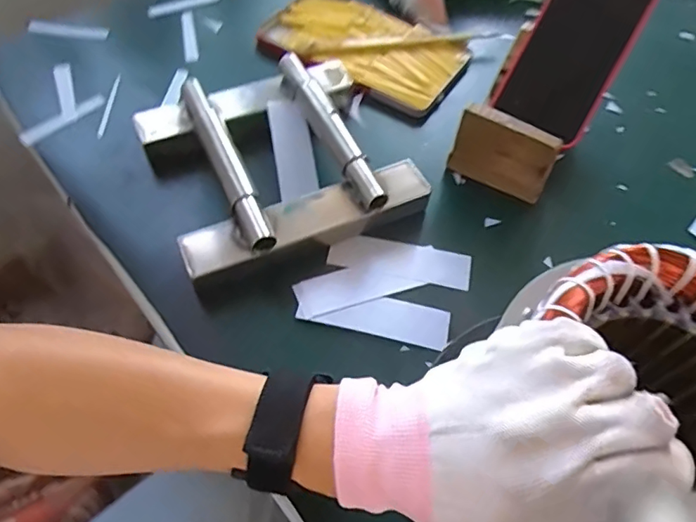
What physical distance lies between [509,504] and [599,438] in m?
0.040

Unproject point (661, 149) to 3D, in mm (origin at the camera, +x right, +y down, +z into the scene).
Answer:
(289, -102, 488)

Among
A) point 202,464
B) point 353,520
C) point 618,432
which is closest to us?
point 618,432

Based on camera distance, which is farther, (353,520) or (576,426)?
(353,520)

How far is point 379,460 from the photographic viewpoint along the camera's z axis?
22.5 centimetres

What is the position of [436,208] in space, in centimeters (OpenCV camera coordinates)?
(7.5, -4.5, 44.7)

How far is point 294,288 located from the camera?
1.267 ft

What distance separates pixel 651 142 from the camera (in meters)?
0.492

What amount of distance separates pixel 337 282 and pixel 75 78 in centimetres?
34.6

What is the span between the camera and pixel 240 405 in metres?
0.243

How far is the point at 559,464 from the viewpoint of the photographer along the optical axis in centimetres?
18.4

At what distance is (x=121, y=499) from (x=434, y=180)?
0.413 metres

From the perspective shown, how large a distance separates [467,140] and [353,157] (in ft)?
0.324

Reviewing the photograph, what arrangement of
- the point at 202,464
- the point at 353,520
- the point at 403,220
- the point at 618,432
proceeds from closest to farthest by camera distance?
the point at 618,432 → the point at 202,464 → the point at 353,520 → the point at 403,220

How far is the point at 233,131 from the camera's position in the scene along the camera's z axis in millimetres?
443

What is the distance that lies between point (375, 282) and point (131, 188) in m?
0.226

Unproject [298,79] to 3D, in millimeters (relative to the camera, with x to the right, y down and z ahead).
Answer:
(-43, -158, 456)

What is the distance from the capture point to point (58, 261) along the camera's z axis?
0.870m

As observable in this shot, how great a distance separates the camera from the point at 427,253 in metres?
0.417

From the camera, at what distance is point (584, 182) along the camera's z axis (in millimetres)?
463

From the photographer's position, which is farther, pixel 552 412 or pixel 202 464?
pixel 202 464

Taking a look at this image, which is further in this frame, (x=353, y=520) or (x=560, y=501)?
(x=353, y=520)

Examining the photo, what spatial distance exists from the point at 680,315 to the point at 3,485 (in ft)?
1.936
